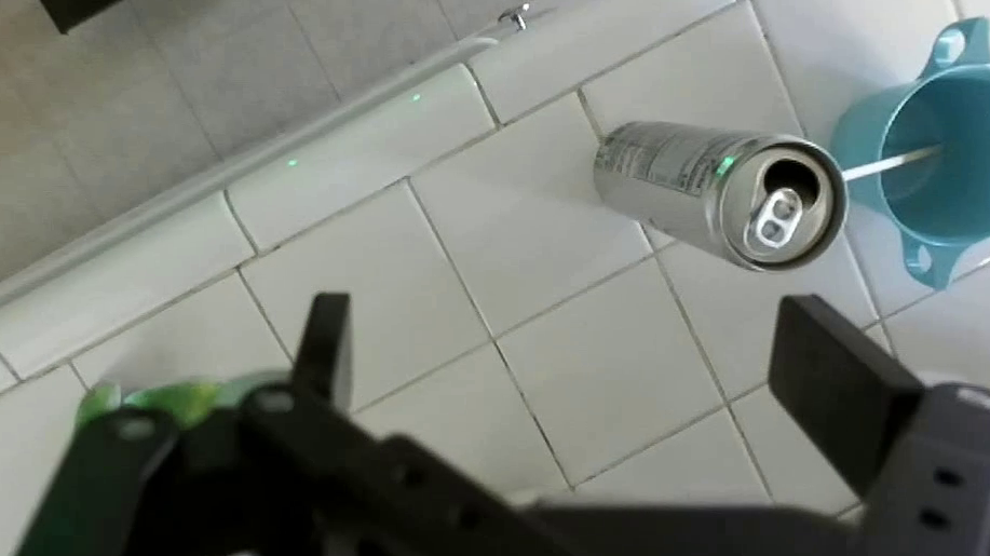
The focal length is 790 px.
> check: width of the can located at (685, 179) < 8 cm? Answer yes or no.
yes
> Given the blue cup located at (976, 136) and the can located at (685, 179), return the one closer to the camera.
The can is closer.
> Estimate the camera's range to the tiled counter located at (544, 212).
Around 46.4 cm.
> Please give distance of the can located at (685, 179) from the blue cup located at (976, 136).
Roughly 22.2 cm in a straight line.
